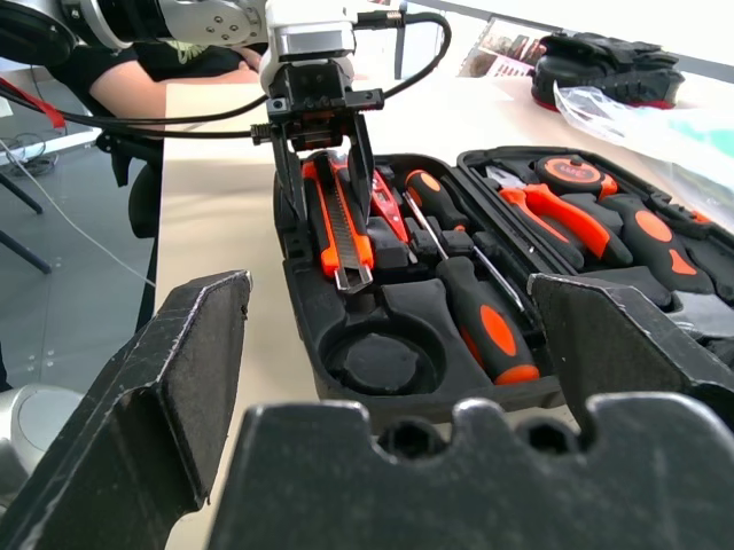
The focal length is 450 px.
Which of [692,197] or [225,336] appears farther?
[692,197]

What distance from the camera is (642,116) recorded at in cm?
49.8

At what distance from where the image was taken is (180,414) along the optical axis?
2.42 inches

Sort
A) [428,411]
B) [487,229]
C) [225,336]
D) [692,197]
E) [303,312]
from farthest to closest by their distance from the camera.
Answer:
1. [692,197]
2. [487,229]
3. [303,312]
4. [428,411]
5. [225,336]

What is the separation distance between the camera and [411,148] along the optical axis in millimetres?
474

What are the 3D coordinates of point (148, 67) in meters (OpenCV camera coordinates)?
(-0.397, -0.382, 0.839)

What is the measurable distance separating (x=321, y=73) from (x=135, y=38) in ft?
0.542

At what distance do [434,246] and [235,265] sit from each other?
0.126m

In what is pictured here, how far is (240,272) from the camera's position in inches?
3.82

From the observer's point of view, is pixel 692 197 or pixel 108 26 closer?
pixel 108 26

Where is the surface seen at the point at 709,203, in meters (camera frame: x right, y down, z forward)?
(0.293, -0.058, 0.379)

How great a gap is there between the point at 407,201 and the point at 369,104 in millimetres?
82

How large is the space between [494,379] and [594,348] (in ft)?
0.444

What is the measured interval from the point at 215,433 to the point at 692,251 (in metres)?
0.326

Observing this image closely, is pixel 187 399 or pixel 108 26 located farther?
pixel 108 26

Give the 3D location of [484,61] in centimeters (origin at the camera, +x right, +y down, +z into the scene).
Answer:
(27.4, -47.0, 100.7)

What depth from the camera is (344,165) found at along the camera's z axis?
1.036ft

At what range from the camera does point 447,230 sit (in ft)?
1.006

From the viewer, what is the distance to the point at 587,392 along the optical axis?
0.260 ft

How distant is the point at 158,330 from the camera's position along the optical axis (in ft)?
0.216

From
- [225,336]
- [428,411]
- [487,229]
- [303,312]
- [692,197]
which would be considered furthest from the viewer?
[692,197]

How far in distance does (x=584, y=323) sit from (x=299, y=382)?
0.164 metres

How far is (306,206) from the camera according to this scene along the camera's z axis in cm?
28.7
